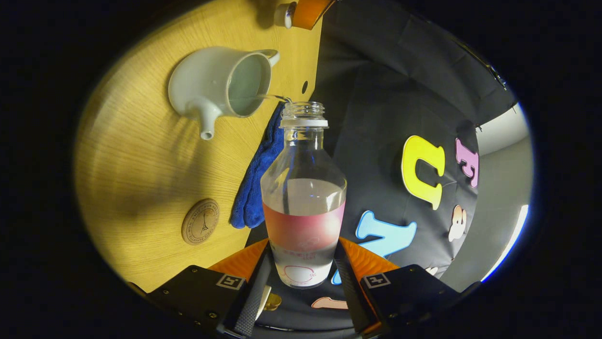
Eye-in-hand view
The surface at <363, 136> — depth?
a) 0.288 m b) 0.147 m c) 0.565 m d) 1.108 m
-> c)
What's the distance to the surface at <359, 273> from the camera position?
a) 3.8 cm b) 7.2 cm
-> b)
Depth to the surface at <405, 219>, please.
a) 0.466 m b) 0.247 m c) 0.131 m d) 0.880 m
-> a)
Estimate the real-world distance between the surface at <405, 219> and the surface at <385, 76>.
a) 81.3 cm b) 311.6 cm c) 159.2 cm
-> a)
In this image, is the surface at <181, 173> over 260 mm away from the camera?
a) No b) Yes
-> a)
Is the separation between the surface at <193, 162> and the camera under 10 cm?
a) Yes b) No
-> b)
